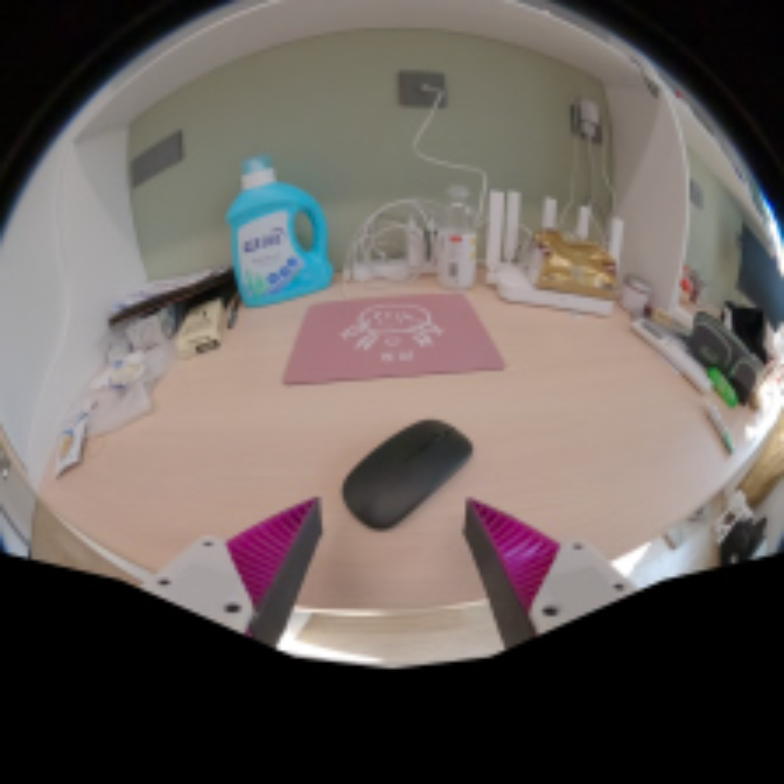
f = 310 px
1. If the photo is revealed on screen with a downward wipe, which of the small black mouse at x=397, y=477 or the blue bottle at x=271, y=264 shows up first?
the blue bottle
2. If you ran a tape measure from the lens to each object, which of the small black mouse at x=397, y=477 or the blue bottle at x=271, y=264 would give the smaller reading?
the small black mouse
3. Suppose a gap were cut just big enough for the small black mouse at x=397, y=477 to drop through. Could the blue bottle at x=271, y=264 be dropped through it?
no
4. A sideways reach starts at the small black mouse at x=397, y=477 and ends at the blue bottle at x=271, y=264. Which image direction is that, left or right?
left
5. To help a person at the camera spot the blue bottle at x=271, y=264, should I tell them it's right or left of the small black mouse at x=397, y=477?
left
6. Suppose scene points in front of the lens get negative z values. Which object's z is the minimum of the two, the small black mouse at x=397, y=477 or the blue bottle at x=271, y=264?
the blue bottle
